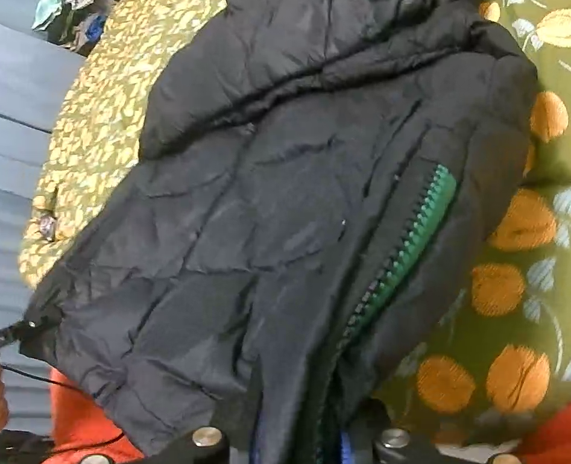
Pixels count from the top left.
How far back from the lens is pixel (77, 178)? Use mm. 824 mm
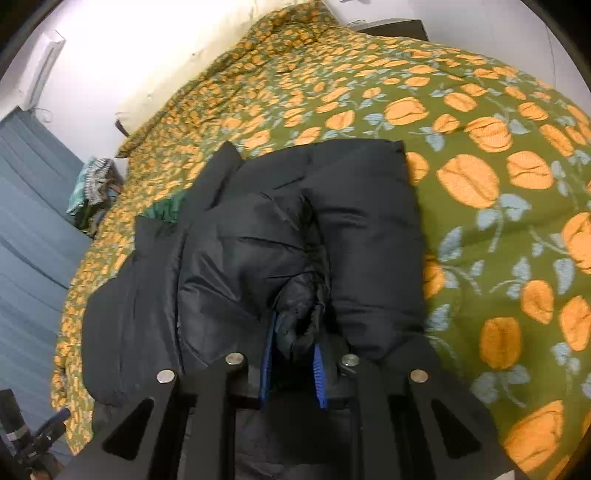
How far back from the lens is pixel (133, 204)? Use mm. 744 mm
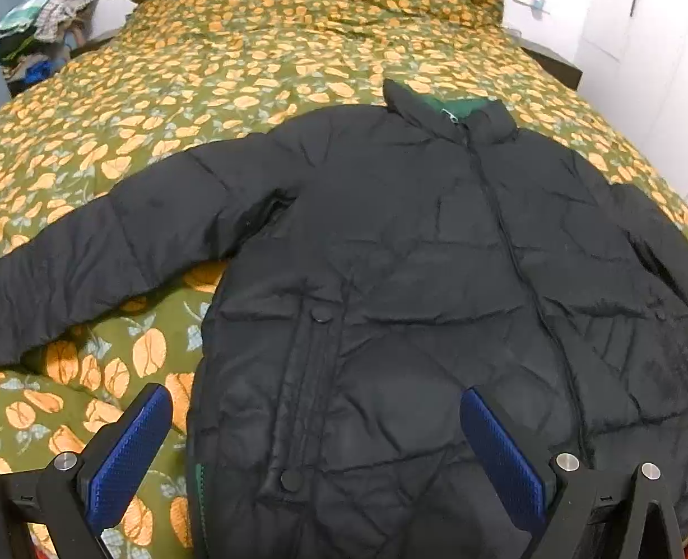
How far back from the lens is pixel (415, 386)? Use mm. 205 mm
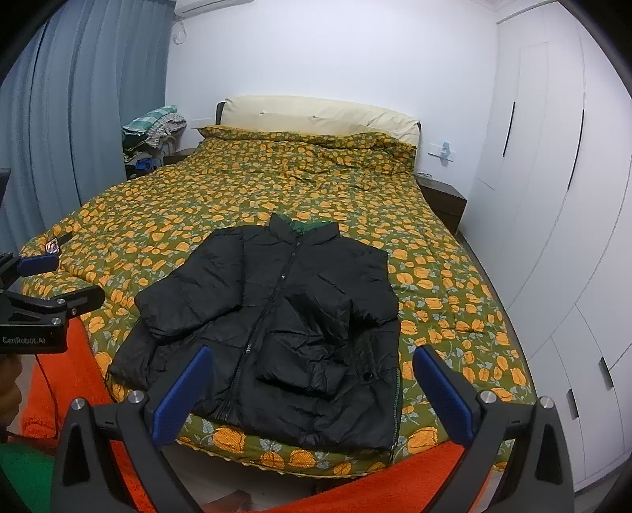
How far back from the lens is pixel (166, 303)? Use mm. 403 mm
